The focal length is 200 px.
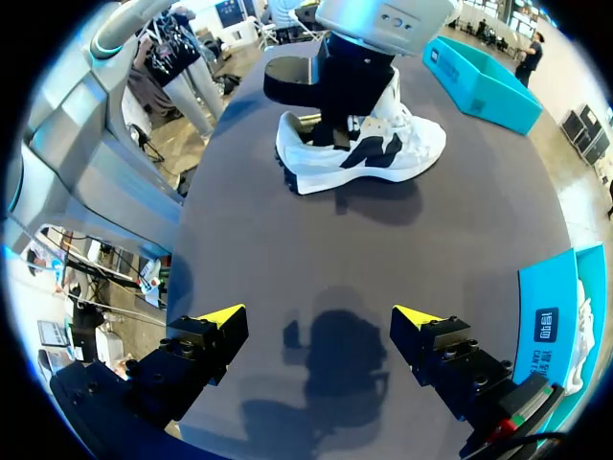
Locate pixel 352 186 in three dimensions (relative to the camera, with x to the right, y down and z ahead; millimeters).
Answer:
(52, -78, 311)

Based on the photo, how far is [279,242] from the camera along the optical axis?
0.29 meters

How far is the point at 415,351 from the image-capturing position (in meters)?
0.08

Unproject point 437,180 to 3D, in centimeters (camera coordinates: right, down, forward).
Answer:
(20.5, -9.6, 30.0)

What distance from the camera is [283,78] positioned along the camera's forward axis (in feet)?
0.47

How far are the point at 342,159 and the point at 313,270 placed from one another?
0.510ft

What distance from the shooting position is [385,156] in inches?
10.33

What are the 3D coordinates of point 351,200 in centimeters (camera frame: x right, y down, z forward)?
(4.9, -5.4, 30.3)

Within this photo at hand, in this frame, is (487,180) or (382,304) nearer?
(382,304)

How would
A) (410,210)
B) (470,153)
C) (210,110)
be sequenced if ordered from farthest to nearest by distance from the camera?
1. (210,110)
2. (470,153)
3. (410,210)

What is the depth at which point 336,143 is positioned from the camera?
181mm

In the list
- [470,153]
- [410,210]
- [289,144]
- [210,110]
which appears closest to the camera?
[289,144]

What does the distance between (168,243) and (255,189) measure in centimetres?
56.9

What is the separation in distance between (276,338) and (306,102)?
28.8 cm

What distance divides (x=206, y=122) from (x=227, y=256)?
1.68 metres

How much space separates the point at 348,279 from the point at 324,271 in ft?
0.11

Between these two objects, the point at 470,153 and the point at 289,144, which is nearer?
the point at 289,144

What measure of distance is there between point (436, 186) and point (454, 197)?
3.9 centimetres

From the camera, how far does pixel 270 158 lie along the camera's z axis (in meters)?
0.35

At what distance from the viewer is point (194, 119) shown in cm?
123.2

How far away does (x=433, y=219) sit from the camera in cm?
27.8

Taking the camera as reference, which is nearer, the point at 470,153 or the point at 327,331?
the point at 327,331

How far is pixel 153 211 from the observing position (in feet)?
1.62
